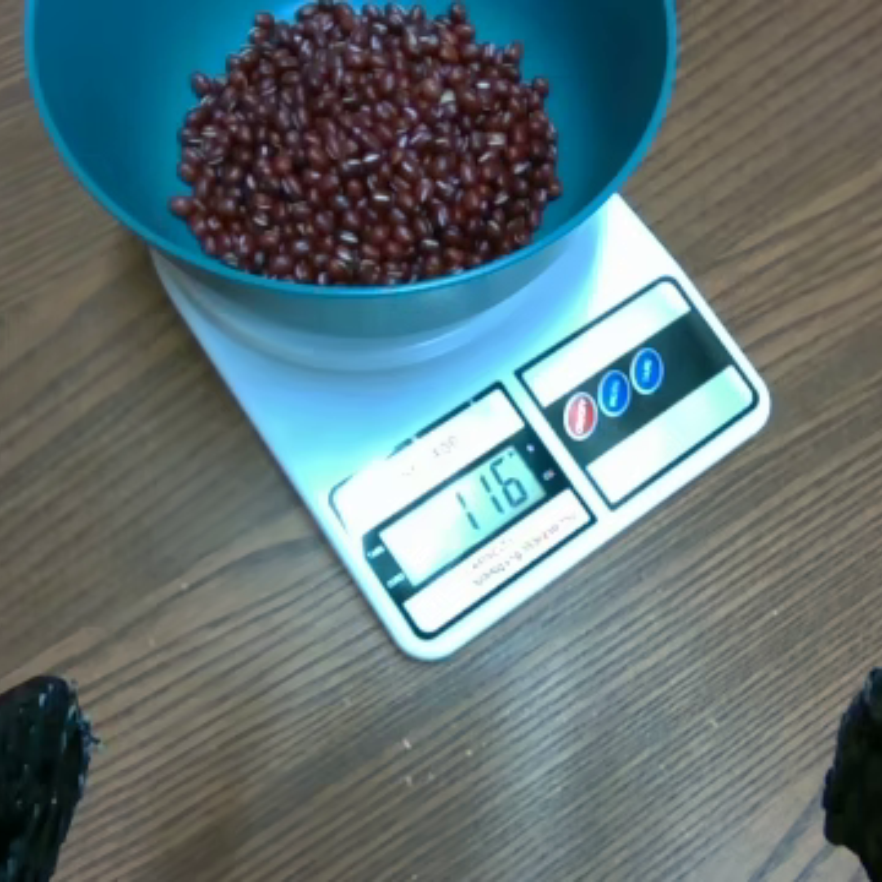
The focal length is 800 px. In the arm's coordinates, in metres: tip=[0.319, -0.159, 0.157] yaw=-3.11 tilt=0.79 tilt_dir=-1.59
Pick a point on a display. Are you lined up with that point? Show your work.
Display: pixel (461, 515)
Spot straight below the gripper: (442, 721)
Error right in the picture: about 0.004 m
Error up in the picture: about 0.062 m
Picture right, in the arm's axes = (cos(yaw), sin(yaw)) = (cos(-3.11), sin(-3.11)) = (-1.000, -0.032)
Picture up, in the arm's axes = (-sin(yaw), cos(yaw)) = (0.032, -1.000)
Move = error right * picture right + error up * picture up = 0.004 * (-1.000, -0.032) + 0.062 * (0.032, -1.000) = (-0.002, -0.062) m
Target = tip + move = (0.319, -0.159) + (-0.002, -0.062) = (0.317, -0.221) m
Distance to move = sqrt((-0.002)^2 + (-0.062)^2) = 0.062 m
Lined up (within 0.02 m)? 0.062 >= 0.02, so no
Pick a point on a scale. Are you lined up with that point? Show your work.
Scale: pixel (478, 442)
Spot straight below the gripper: (442, 721)
Error right in the picture: about 0.010 m
Error up in the picture: about 0.086 m
Picture right, in the arm's axes = (cos(yaw), sin(yaw)) = (cos(-3.11), sin(-3.11)) = (-1.000, -0.032)
Picture up, in the arm's axes = (-sin(yaw), cos(yaw)) = (0.032, -1.000)
Move = error right * picture right + error up * picture up = 0.010 * (-1.000, -0.032) + 0.086 * (0.032, -1.000) = (-0.007, -0.086) m
Target = tip + move = (0.319, -0.159) + (-0.007, -0.086) = (0.312, -0.245) m
Distance to move = sqrt((-0.007)^2 + (-0.086)^2) = 0.086 m
Lined up (within 0.02 m)? 0.086 >= 0.02, so no
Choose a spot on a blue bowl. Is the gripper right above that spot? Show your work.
Blue bowl: pixel (113, 50)
Spot straight below the gripper: (442, 721)
Error right in the picture: about -0.100 m
Error up in the picture: about 0.180 m
Picture right, in the arm's axes = (cos(yaw), sin(yaw)) = (cos(-3.11), sin(-3.11)) = (-1.000, -0.032)
Picture up, in the arm's axes = (-sin(yaw), cos(yaw)) = (0.032, -1.000)
Move = error right * picture right + error up * picture up = -0.100 * (-1.000, -0.032) + 0.180 * (0.032, -1.000) = (0.106, -0.177) m
Target = tip + move = (0.319, -0.159) + (0.106, -0.177) = (0.425, -0.336) m
Distance to move = sqrt(0.106^2 + (-0.177)^2) = 0.206 m
Lined up (within 0.02 m)? 0.206 >= 0.02, so no
